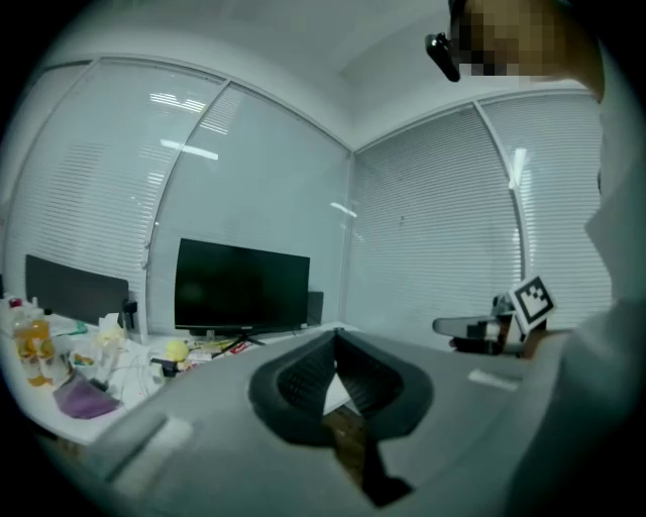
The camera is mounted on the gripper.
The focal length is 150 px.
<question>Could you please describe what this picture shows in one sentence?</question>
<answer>This is a fisheye view of an office-like room with glass panels and blinds, a cluttered white desk with dark screens, a black gripper in the foreground, and a partly visible person on the right.</answer>
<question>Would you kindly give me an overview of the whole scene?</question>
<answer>A wide-angle camera looks past a black gripper into a bright room enclosed by glass panels with pale blinds. On the left, a white desk holds dark screens, bottles with orange contents, a purple item and other clutter. On the right, a person with a pixelated face is partly visible, near a device bearing a black-and-white square marker.</answer>
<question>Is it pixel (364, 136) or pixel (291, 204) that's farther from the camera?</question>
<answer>Pixel (364, 136) is the more distant one.</answer>
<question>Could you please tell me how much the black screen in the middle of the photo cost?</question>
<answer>I'm sorry, but I can't tell its price from the photo.</answer>
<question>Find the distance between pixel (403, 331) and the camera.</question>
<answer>79.5 centimeters from the camera.</answer>
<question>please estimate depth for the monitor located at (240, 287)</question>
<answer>The camera is 57.4 centimeters from the monitor located at (240, 287).</answer>
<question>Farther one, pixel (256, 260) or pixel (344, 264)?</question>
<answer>Pixel (344, 264) sits farther back.</answer>
